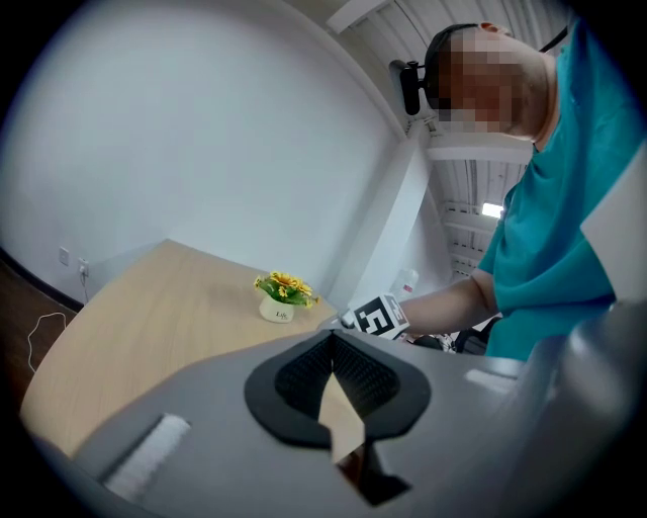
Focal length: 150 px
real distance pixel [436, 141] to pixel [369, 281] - 1.8 m
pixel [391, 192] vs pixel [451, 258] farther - pixel [451, 258]
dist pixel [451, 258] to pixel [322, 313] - 5.6 m
